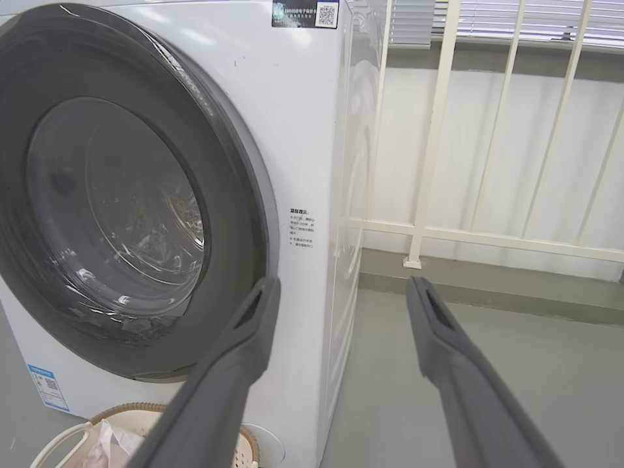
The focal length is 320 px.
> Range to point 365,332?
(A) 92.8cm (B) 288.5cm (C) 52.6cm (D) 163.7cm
A
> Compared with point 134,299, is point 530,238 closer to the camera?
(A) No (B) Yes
A
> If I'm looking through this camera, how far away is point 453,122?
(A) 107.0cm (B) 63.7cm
A
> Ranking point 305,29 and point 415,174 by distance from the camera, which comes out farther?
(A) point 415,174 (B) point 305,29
A
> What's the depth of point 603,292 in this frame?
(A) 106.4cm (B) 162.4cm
A
